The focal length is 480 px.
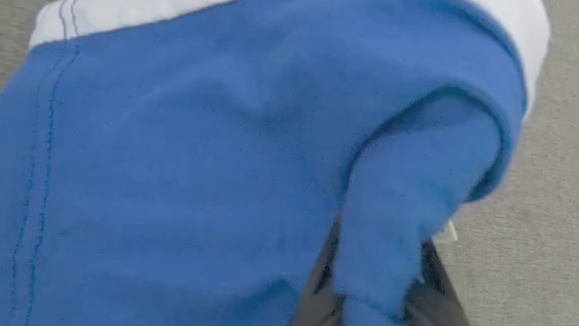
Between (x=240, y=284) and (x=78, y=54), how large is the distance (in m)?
0.084

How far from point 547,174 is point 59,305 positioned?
257mm

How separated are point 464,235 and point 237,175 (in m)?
0.160

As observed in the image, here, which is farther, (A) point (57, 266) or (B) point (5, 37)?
(B) point (5, 37)

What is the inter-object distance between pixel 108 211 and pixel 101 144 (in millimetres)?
18

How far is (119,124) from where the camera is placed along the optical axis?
0.429 feet

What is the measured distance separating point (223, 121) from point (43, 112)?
0.059 metres

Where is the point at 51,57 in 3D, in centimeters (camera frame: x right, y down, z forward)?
(-6.7, -3.0, 15.1)

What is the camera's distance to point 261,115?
0.370 ft

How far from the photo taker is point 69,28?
0.502ft

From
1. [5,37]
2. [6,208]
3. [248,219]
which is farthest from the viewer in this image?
[5,37]

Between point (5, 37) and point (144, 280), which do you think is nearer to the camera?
point (144, 280)

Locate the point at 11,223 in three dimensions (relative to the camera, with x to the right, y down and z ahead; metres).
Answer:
(-0.072, 0.016, 0.140)

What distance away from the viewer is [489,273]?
0.233 metres

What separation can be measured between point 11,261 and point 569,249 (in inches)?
10.48

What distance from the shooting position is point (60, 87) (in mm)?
145

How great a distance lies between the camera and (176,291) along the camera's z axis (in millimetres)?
114

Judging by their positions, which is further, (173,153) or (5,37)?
(5,37)

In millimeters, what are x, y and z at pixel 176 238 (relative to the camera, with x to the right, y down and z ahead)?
(-25, 17, 117)

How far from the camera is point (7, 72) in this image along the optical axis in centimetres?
19.1

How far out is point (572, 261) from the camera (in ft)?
0.847

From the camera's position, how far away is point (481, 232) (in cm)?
24.0

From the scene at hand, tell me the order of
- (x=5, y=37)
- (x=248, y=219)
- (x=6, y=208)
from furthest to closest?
(x=5, y=37) > (x=6, y=208) > (x=248, y=219)
